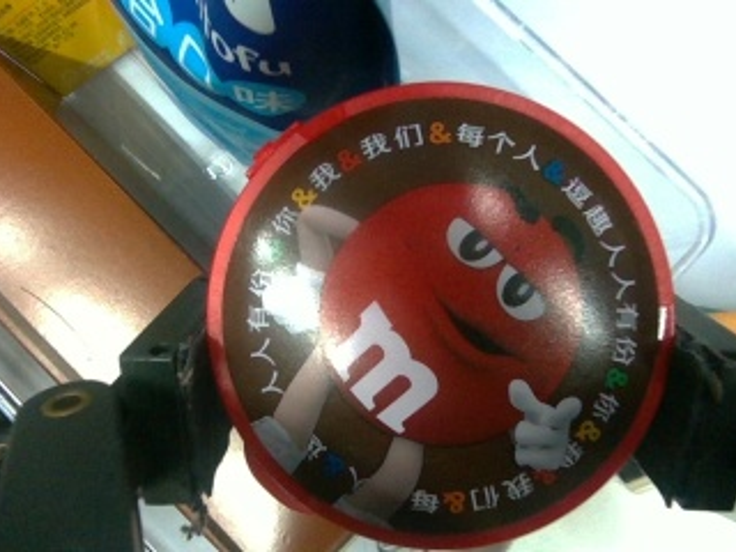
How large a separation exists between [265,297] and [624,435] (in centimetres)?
5.9

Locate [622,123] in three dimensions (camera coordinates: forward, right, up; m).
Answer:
(0.207, 0.106, 0.064)

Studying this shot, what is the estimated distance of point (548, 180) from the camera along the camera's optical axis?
7.7 centimetres

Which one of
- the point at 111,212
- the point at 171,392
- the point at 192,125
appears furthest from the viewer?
the point at 192,125

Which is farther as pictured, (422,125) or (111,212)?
(111,212)

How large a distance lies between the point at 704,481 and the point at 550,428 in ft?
0.071

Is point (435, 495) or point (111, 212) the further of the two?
point (111, 212)

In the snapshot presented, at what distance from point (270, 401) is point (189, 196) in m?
0.141

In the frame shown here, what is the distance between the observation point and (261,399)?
0.078 metres

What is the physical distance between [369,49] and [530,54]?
0.156 m

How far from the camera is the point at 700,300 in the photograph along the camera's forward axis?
20.1 cm

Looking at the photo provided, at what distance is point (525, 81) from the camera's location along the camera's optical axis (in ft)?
0.682

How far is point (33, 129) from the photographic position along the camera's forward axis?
0.137m

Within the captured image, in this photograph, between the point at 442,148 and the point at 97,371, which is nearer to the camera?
the point at 442,148

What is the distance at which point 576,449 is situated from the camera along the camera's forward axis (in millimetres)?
78

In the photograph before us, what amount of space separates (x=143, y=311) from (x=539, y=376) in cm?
10.2

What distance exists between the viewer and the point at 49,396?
0.212ft

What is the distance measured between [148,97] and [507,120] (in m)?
0.173

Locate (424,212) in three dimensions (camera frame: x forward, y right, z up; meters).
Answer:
(0.078, 0.009, 0.010)

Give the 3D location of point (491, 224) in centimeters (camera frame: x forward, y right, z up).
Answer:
(7.8, 1.9, 0.8)

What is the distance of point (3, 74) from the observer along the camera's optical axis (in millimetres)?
138

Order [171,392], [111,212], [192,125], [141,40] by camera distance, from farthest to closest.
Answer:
[192,125]
[111,212]
[141,40]
[171,392]

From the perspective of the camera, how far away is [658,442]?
78mm
